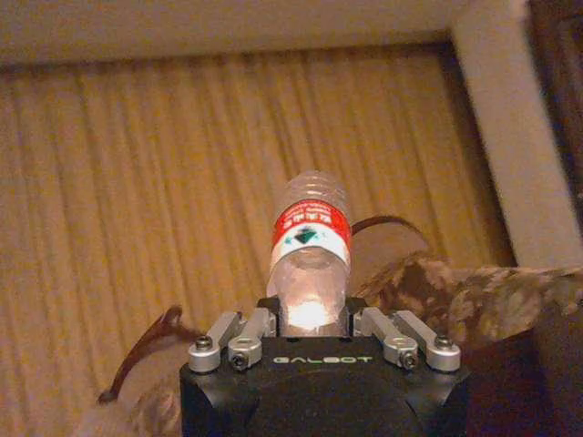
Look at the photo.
From the viewpoint of this photo, the surface at (164, 106) is 218 cm away.
From the viewpoint of this photo, the surface at (282, 28) is 214 cm away.
From the viewpoint of this photo, the surface at (218, 118) is 226 cm away.
From the viewpoint of this photo, the surface at (92, 148) is 202 cm away.
From the viewpoint of this photo, the surface at (223, 172) is 223 cm away.
From the viewpoint of this photo, the surface at (550, 259) is 210 cm away.
From the lens, the surface at (221, 37) is about 211 cm away.
